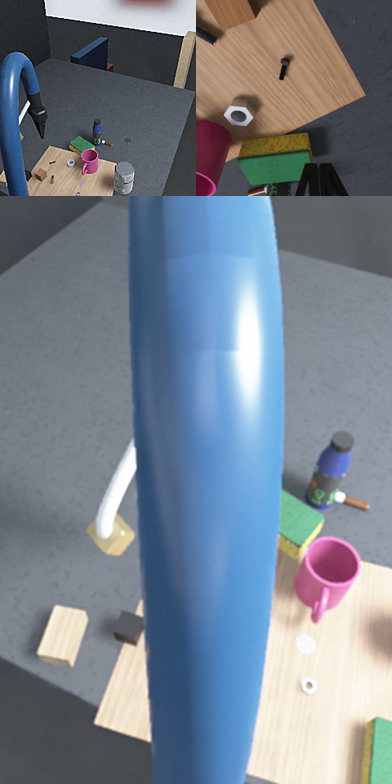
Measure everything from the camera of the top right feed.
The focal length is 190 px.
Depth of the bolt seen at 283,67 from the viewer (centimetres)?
~21.5cm

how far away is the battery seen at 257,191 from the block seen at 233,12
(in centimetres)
~32.9cm

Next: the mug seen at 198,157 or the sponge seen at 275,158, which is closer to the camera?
The mug

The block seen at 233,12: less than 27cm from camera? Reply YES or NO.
YES

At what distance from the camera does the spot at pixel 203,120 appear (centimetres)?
~27.4cm

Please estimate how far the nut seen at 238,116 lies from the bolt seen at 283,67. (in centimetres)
~9.7cm

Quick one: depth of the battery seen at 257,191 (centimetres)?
~37.1cm

